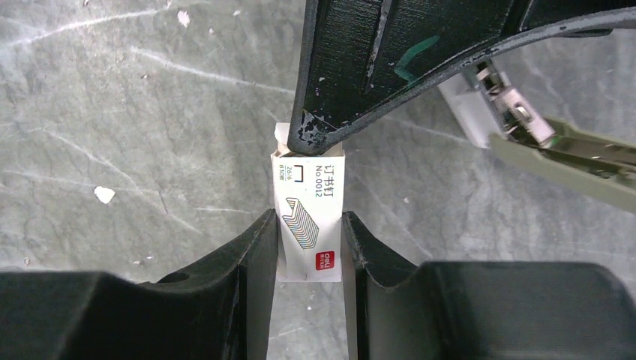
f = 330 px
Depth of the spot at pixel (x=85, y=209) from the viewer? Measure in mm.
Around 180 mm.
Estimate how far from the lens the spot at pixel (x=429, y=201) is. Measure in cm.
That's 22.2 cm.
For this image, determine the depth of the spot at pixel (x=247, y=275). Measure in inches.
Roughly 3.7 in.
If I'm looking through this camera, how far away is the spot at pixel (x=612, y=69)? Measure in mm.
It's roughly 238 mm from the lens.
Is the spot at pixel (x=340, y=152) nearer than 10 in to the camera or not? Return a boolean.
true
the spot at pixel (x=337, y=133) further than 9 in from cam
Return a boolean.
false
